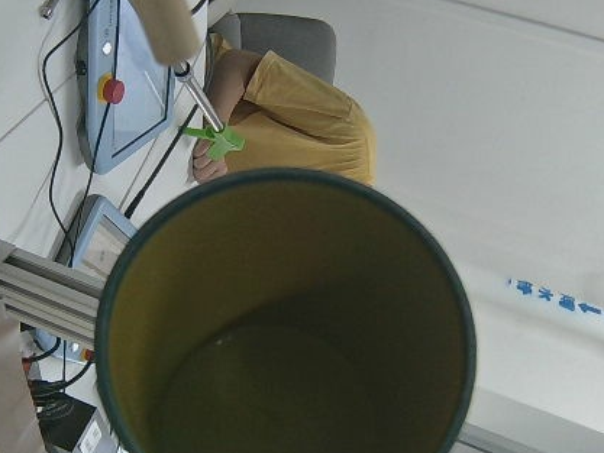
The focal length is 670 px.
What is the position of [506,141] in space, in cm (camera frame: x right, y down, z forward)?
(73.0, -30.6, 252.3)

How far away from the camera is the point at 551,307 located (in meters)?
2.501

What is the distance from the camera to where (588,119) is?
2.386m

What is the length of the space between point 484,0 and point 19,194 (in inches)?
74.33

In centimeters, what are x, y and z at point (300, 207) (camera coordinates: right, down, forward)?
(0.0, -0.4, 16.2)

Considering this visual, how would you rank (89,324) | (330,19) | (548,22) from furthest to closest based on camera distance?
(330,19) → (548,22) → (89,324)

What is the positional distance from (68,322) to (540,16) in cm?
208.7

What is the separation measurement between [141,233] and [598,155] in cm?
254.7

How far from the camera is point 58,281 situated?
20.49 inches

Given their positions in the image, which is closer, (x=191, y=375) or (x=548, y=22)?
(x=191, y=375)

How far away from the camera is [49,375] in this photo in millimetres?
877

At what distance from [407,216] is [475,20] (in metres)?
2.322

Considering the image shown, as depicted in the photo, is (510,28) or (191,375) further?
(510,28)

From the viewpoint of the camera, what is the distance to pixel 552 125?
7.998 feet

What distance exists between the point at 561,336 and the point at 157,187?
1.906 meters

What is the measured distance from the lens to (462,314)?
14.5 centimetres

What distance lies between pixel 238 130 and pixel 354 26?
103.7 centimetres

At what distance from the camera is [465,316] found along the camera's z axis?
5.69 inches

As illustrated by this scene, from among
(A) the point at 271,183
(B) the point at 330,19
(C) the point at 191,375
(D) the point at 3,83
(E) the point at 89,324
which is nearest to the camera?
(A) the point at 271,183

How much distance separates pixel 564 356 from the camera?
252.1 cm

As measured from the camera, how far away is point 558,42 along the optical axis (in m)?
2.267

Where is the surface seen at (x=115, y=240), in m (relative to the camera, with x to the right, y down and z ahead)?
(-0.280, 0.021, 0.987)

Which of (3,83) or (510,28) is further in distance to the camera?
(510,28)
